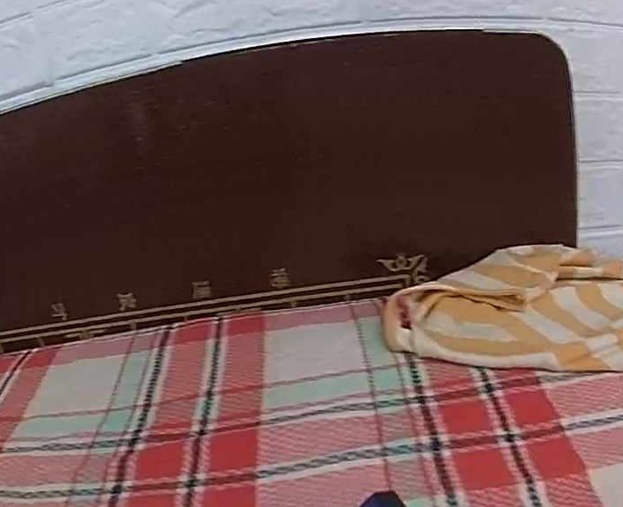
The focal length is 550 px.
Query: Checking: how far is the spot at pixel (x=258, y=341) from my camera right now in inches?
Result: 19.8 inches.
Query: What's the z-distance of the spot at pixel (x=170, y=137) from the camera in inches?
Result: 18.8 inches.
Query: What's the distance to the spot at pixel (x=183, y=280) from the camera position in inches?
Result: 20.7 inches.
Query: What depth does the camera see the spot at pixel (x=419, y=217) at in inches?
Result: 21.0 inches.
